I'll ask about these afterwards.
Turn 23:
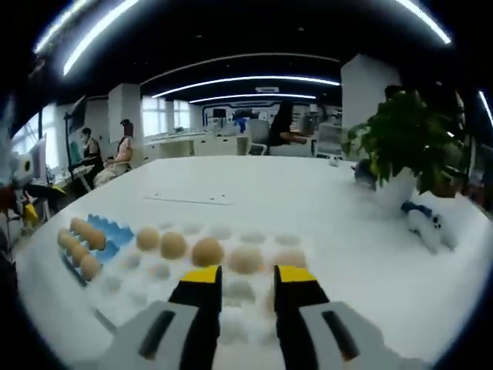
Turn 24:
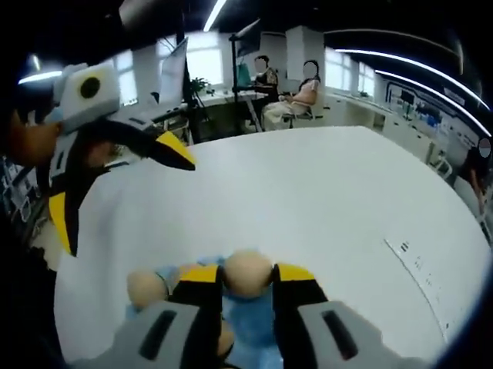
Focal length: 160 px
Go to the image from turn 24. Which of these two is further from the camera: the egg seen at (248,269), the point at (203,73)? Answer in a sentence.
The point at (203,73) is further away.
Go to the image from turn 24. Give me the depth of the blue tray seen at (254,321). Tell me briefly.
About 9.5 centimeters.
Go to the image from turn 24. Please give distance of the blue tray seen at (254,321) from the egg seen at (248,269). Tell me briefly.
Best guess: 5.1 centimeters.
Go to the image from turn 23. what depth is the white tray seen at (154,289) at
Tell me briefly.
Somewhere near 13.7 centimeters.
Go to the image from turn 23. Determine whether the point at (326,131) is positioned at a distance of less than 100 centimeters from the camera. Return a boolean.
False
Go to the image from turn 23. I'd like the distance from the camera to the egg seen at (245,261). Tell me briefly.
Looks like 17.4 centimeters.
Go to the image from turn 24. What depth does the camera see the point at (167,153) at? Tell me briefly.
Close to 13.4 centimeters.
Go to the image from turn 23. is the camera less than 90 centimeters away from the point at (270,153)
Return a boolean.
False
